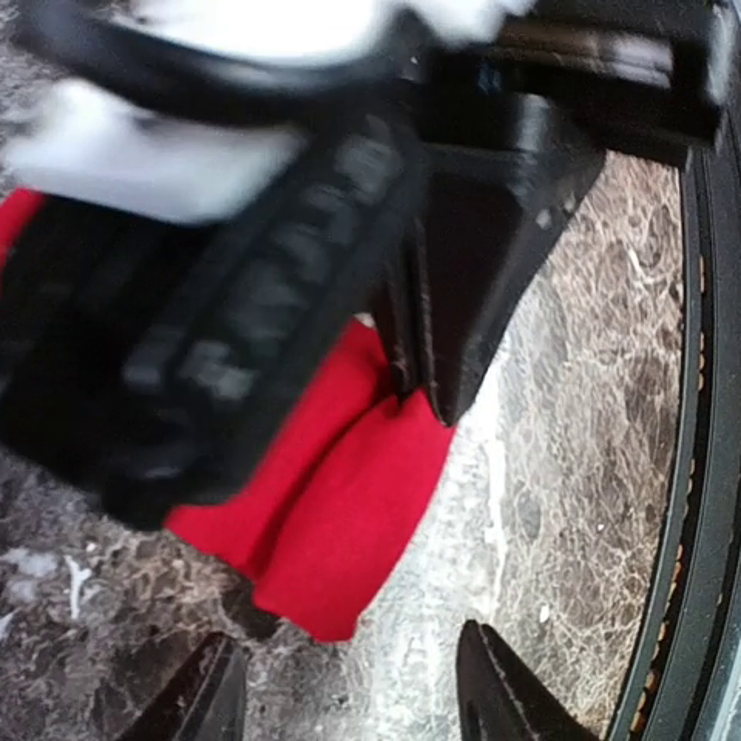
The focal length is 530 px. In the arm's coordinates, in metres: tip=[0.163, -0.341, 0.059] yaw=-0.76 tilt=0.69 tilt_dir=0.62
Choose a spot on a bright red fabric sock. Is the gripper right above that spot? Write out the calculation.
Bright red fabric sock: pixel (318, 528)
Spot straight below the gripper: (329, 618)
Gap right in the picture ≈ -0.002 m
Gap up in the picture ≈ 0.023 m
Picture right, in the arm's axes = (cos(yaw), sin(yaw)) = (cos(-0.76), sin(-0.76)) = (0.725, -0.689)
Picture up, in the arm's axes = (-sin(yaw), cos(yaw)) = (0.689, 0.725)
Move = gap right · picture right + gap up · picture up = -0.002 · (0.725, -0.689) + 0.023 · (0.689, 0.725) = (0.014, 0.018) m
Target = tip + move = (0.163, -0.341) + (0.014, 0.018) = (0.177, -0.323) m
Length of the move = √(0.014² + 0.018²) = 0.023 m
Lined up (within 0.02 m)? 0.023 ≥ 0.02, so no
